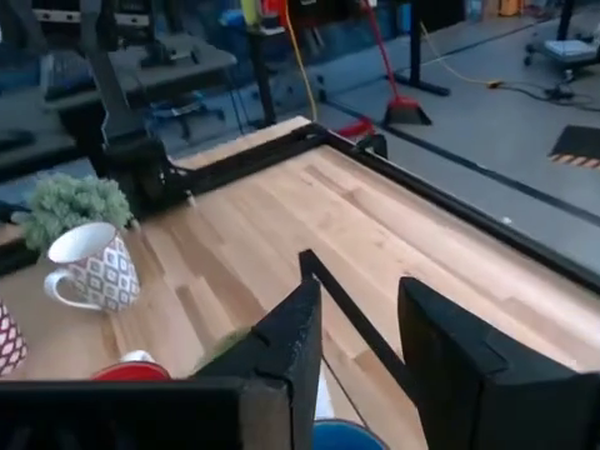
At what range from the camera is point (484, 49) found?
12.926ft

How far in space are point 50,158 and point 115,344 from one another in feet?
1.988

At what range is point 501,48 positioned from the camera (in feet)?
12.746

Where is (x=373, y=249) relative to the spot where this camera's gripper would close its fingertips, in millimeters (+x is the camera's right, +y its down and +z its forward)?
(91, 17, 480)

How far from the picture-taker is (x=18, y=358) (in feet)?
1.701

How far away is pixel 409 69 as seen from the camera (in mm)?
3701

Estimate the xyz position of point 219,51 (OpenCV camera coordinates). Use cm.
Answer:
(-21.5, -46.6, 110.1)

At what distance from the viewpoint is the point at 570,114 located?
2647 mm

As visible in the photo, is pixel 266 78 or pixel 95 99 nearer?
pixel 95 99

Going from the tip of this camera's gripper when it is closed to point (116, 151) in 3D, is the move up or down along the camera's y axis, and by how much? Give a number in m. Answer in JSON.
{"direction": "up", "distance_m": 0.137}

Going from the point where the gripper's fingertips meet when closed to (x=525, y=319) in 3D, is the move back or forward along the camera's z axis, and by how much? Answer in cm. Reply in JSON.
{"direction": "forward", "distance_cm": 33.9}

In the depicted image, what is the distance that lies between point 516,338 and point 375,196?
333 millimetres

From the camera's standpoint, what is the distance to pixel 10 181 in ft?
3.042

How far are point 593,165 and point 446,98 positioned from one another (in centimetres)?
132.2

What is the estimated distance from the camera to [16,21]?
0.394 meters

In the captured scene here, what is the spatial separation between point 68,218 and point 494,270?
1.924 ft

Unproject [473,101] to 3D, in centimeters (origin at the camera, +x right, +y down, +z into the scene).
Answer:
(134.6, -95.7, 305.8)

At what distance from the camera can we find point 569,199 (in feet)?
6.419

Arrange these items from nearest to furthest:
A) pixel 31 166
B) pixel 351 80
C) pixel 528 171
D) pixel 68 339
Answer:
1. pixel 68 339
2. pixel 31 166
3. pixel 528 171
4. pixel 351 80

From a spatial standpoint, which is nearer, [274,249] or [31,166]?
[274,249]

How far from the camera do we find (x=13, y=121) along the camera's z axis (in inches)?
42.72

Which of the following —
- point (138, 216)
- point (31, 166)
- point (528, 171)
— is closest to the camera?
point (138, 216)

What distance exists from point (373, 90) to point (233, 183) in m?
3.014

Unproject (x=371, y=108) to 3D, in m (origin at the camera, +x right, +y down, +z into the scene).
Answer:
(0.580, -0.937, 3.216)

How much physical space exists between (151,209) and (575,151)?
8.113ft

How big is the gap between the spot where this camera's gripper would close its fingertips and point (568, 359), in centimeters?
41.1

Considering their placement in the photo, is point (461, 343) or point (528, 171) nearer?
point (461, 343)
